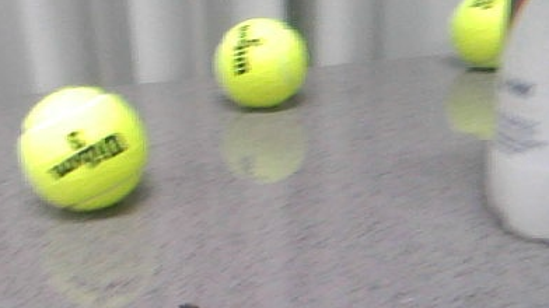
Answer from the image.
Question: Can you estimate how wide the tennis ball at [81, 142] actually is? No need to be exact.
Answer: It's about 68 mm across.

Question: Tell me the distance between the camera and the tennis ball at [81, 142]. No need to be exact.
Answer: Somewhere near 355 mm.

